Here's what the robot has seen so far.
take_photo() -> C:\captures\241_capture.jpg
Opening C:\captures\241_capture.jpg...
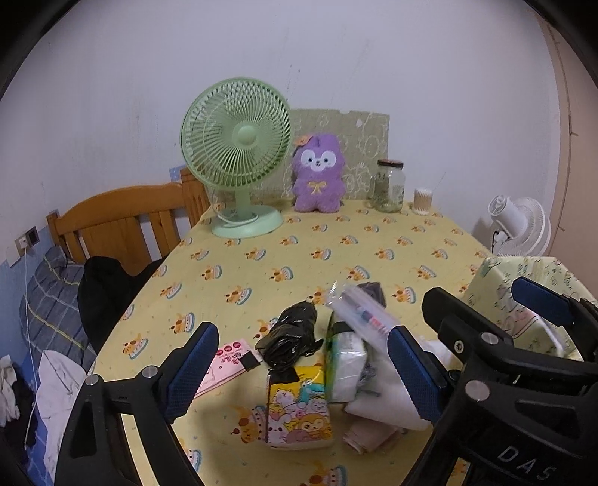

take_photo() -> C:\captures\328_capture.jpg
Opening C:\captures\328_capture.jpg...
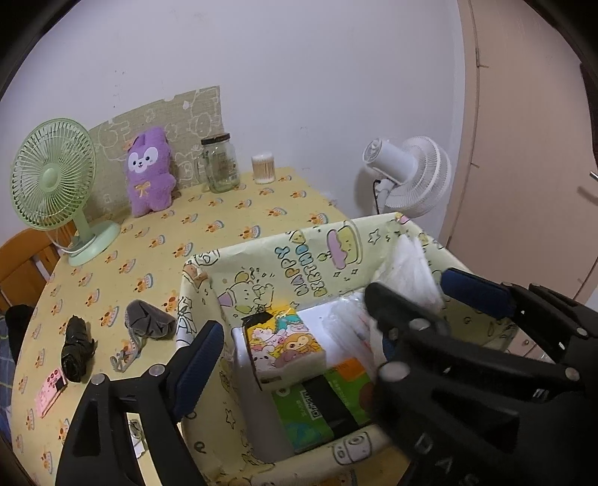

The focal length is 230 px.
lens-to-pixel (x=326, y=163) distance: 71.4 cm.
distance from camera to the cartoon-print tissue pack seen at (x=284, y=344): 15.8 cm.
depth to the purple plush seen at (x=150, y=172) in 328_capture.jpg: 43.0 cm.
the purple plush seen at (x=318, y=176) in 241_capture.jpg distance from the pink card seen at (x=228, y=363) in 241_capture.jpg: 47.9 cm.
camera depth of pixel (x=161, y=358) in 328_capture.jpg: 19.4 cm.
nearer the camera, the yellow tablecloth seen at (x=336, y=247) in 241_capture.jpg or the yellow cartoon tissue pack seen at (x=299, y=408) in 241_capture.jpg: The yellow cartoon tissue pack.
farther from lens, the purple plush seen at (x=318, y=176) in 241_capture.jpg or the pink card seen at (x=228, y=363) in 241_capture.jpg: The purple plush.
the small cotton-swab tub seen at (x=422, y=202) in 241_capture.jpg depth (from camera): 56.7 cm.
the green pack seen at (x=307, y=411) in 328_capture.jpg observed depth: 13.1 cm.
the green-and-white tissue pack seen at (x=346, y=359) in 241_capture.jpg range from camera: 15.0 cm.
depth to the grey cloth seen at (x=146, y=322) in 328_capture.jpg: 18.4 cm.
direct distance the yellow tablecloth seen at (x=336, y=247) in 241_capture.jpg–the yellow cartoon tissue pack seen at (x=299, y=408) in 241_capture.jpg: 31.3 cm.
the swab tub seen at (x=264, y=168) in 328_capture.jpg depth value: 52.7 cm.
